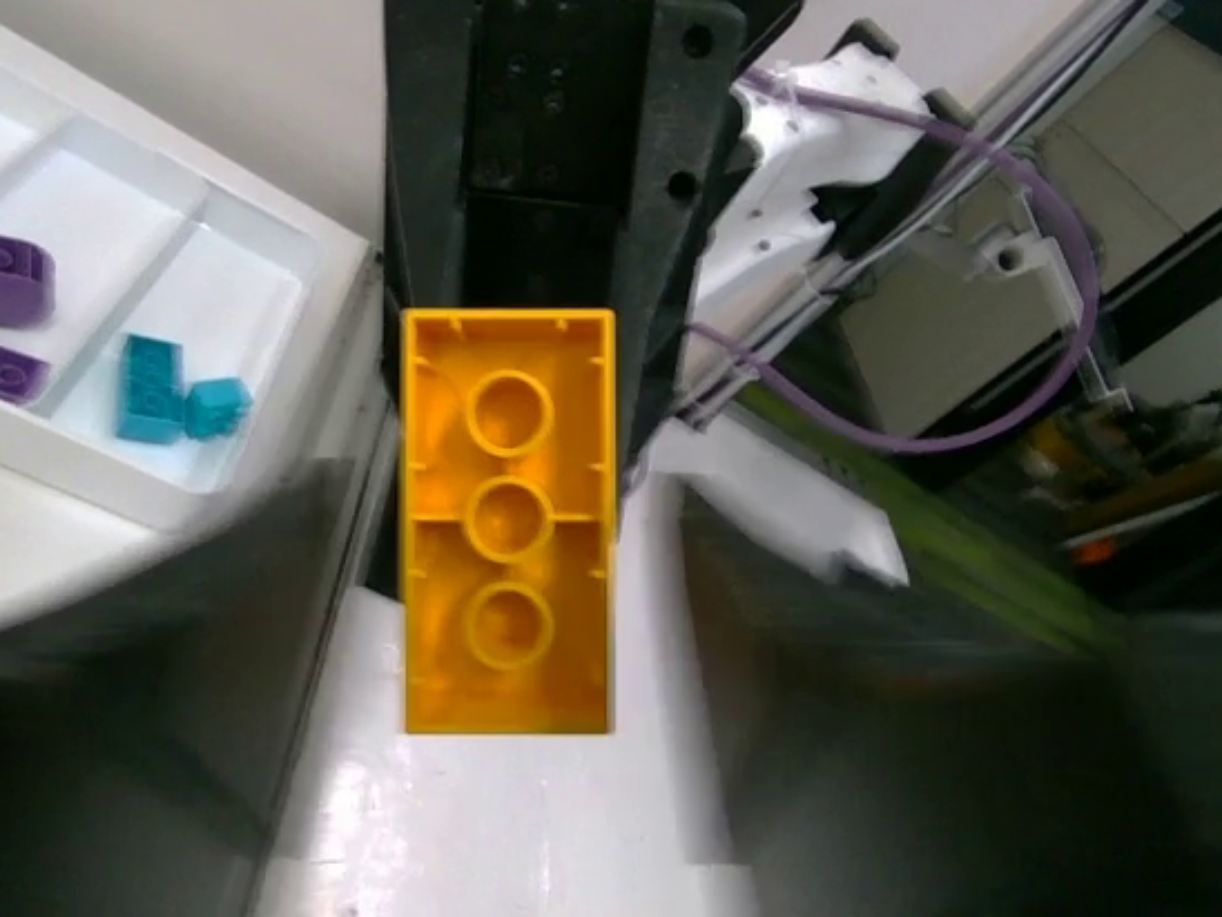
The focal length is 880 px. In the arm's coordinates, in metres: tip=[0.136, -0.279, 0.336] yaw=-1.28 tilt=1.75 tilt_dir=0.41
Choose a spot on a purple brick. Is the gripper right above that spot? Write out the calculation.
Purple brick: pixel (10, 375)
Where the gripper would land: (497, 487)
Gap right in the image ~ -0.132 m
Gap up in the image ~ 0.252 m
Image right, in the arm's axes = (cos(yaw), sin(yaw)) = (cos(-1.28), sin(-1.28)) = (0.287, -0.958)
Image up, in the arm's axes = (-sin(yaw), cos(yaw)) = (0.958, 0.287)
Move = gap right * image right + gap up * image up = -0.132 * (0.287, -0.958) + 0.252 * (0.958, 0.287) = (0.204, 0.199) m
Target = tip + move = (0.136, -0.279) + (0.204, 0.199) = (0.340, -0.080) m
Distance to move = sqrt(0.204**2 + 0.199**2) = 0.285 m
Lined up (within 0.02 m)? 0.285 >= 0.02, so no
